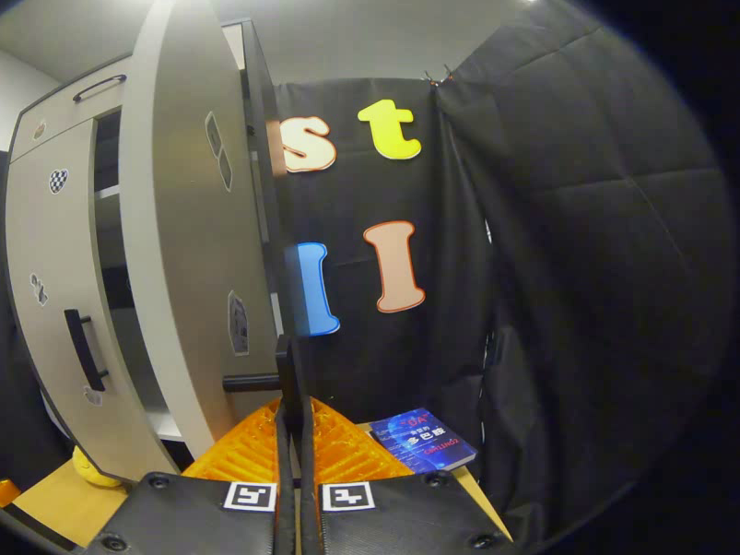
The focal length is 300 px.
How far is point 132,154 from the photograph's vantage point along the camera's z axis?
68 millimetres

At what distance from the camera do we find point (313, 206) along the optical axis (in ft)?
2.870

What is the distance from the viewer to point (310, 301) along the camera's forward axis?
0.843m

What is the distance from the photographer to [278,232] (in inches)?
11.80

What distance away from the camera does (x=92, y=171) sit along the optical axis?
0.254m

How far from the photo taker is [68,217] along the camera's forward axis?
24.6cm

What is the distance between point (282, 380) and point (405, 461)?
62.3 cm

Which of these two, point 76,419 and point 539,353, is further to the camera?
point 539,353

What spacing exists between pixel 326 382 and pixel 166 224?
93.6 centimetres

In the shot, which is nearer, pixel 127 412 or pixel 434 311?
pixel 127 412

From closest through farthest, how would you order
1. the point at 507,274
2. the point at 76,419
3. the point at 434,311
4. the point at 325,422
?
1. the point at 325,422
2. the point at 76,419
3. the point at 507,274
4. the point at 434,311

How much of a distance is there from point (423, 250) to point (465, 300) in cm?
24.3

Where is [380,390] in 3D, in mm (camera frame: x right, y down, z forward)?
(54, 449, 982)

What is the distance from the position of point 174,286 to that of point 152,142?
0.195ft

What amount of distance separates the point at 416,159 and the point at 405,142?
83mm

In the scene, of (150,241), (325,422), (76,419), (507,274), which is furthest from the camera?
(507,274)

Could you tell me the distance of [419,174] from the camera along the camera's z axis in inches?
38.31

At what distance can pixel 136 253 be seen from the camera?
0.240 ft

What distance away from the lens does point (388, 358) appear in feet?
3.214

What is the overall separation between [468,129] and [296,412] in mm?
1053

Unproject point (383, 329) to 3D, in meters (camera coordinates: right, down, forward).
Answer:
(0.050, 0.194, 0.966)

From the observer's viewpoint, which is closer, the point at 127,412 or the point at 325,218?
the point at 127,412

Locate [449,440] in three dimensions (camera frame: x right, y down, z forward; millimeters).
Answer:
(219, 435, 602)
